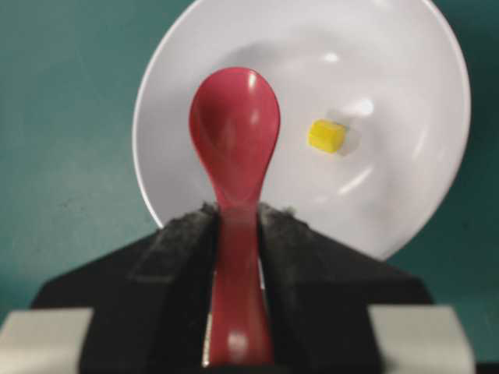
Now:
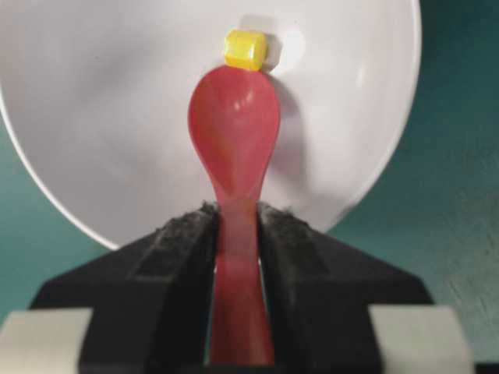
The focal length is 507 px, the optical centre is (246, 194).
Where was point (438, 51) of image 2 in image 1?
[484, 122]
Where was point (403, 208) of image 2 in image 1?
[455, 262]
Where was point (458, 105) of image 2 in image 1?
out of view
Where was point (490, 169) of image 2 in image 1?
out of view
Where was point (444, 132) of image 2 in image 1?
[492, 192]
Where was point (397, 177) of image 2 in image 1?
[448, 232]
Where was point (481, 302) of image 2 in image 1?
out of view
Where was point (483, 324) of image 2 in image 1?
out of view
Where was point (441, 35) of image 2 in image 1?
[487, 109]
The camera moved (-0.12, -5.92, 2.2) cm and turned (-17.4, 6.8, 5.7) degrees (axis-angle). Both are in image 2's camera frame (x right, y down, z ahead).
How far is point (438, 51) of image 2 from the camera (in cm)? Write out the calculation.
Same point in image 1: (484, 122)
Lens distortion: small
With the camera's turn undone = (484, 122) rotated by (17.4, -6.8, -5.7) degrees = (417, -62)
Disparity in y = -62 - 51 = -113 px
Pixels from centre = -62 - 194 = -256 px
Depth = (focal length · move down - pixels from centre · move ahead) / disparity = (507 · (-5.92) - (-256) · 2.2) / (-113) = (-3001.44 - (-563.2)) / (-113) = -2438.24 / (-113) = 21.6 cm
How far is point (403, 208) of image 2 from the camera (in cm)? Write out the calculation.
Same point in image 1: (455, 262)
Lens distortion: small
With the camera's turn undone = (455, 262) rotated by (17.4, -6.8, -5.7) degrees = (387, 90)
Disparity in y = 90 - 208 = -118 px
Pixels from centre = 90 - 194 = -104 px
Depth = (focal length · move down - pixels from centre · move ahead) / disparity = (507 · (-5.92) - (-104) · 2.2) / (-118) = (-3001.44 - (-228.8)) / (-118) = -2772.64 / (-118) = 23.5 cm
